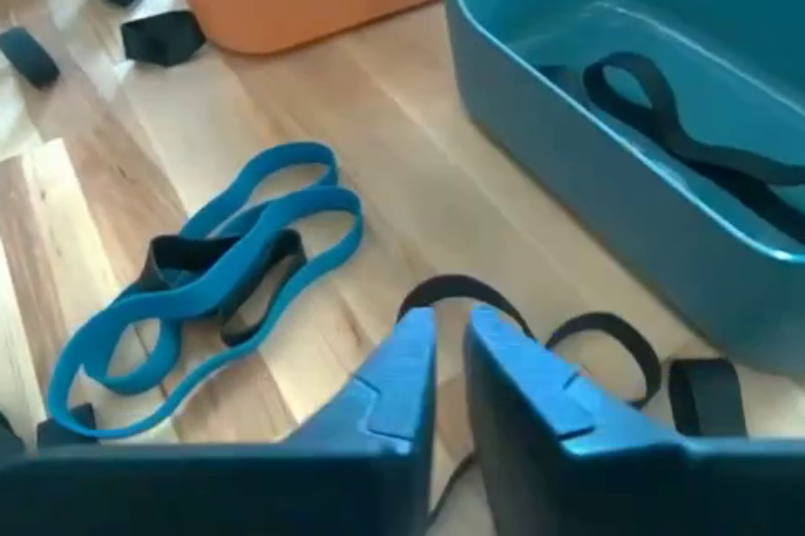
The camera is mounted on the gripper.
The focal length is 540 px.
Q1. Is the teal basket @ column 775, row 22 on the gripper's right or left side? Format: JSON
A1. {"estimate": "right"}

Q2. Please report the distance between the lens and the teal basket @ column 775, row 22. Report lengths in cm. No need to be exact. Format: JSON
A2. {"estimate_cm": 29}

